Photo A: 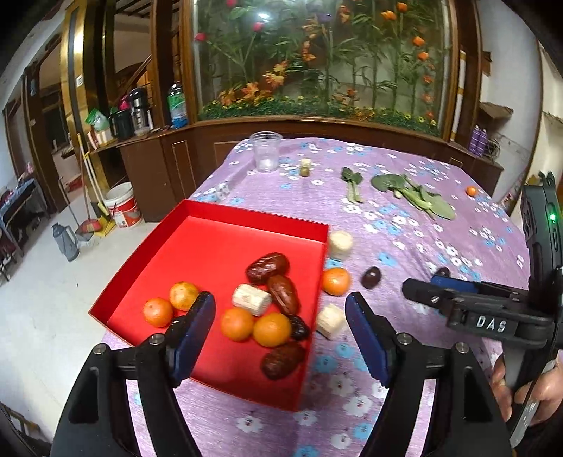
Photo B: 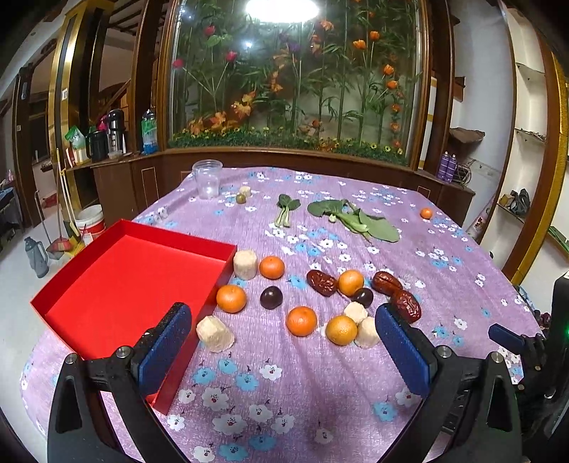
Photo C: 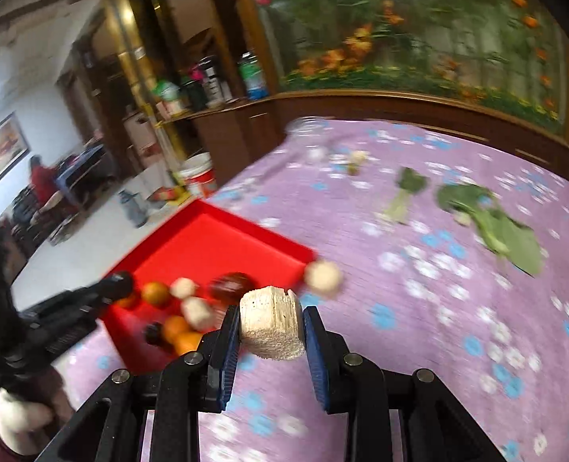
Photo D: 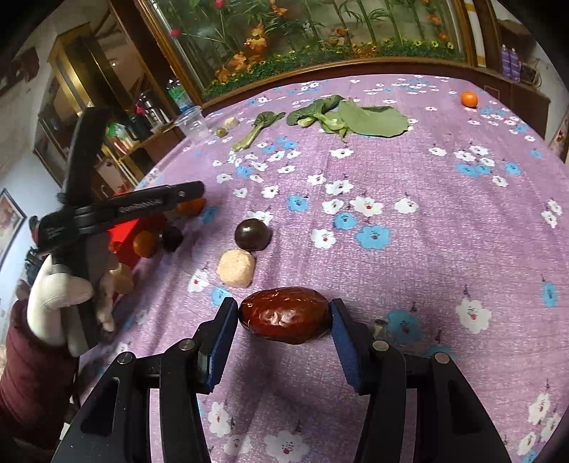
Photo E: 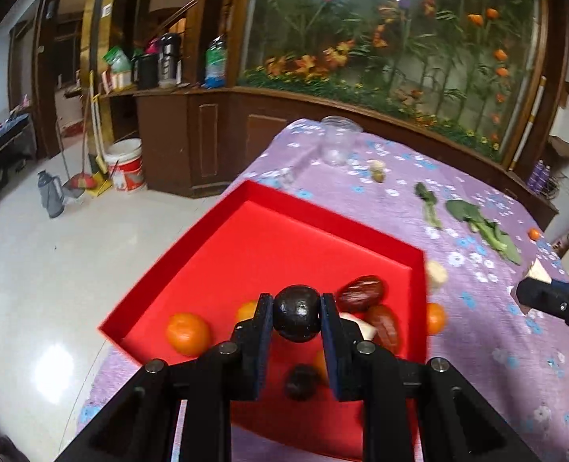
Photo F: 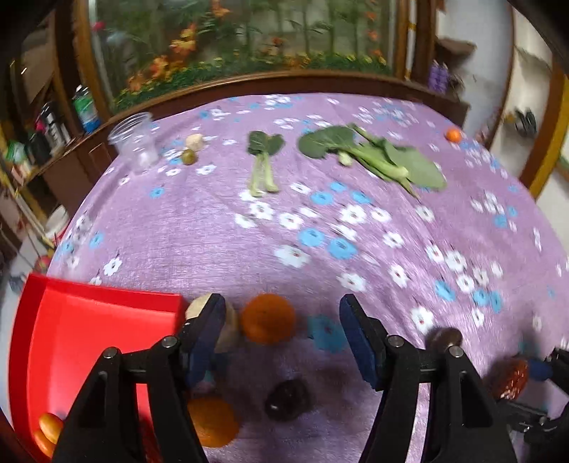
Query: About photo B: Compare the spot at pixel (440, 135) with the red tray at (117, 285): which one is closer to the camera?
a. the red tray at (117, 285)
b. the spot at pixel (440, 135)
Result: a
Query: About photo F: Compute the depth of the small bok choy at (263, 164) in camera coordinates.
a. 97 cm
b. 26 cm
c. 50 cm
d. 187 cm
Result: b
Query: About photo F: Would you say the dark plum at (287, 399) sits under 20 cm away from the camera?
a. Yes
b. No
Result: a
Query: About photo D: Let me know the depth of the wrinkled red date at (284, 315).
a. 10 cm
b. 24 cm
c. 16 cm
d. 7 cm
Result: a
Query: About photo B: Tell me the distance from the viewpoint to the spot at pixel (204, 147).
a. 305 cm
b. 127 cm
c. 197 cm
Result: b
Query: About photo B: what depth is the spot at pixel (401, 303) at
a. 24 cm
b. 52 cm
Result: a
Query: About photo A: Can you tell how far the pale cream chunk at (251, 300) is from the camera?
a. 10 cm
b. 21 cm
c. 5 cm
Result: b
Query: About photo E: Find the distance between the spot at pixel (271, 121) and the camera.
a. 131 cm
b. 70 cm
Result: a
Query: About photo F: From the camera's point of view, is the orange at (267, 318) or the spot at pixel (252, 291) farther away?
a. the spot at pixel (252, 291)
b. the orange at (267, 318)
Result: a
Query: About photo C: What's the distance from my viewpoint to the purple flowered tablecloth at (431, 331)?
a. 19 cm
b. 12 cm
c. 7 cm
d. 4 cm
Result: a
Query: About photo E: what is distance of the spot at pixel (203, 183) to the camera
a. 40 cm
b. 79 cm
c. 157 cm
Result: c
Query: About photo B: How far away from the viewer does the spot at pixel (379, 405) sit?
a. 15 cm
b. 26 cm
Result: a
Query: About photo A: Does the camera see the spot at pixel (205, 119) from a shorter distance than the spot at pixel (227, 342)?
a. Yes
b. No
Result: b
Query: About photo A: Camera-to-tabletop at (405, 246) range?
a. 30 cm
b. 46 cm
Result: a
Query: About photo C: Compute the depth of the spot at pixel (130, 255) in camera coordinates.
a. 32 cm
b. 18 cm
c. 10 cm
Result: a
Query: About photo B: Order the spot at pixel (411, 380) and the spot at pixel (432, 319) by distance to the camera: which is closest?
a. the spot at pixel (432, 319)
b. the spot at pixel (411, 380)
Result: b
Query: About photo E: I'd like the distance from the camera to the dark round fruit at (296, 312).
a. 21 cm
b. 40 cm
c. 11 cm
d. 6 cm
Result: c
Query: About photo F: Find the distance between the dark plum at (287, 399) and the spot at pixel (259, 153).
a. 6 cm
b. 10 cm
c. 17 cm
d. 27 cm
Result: d
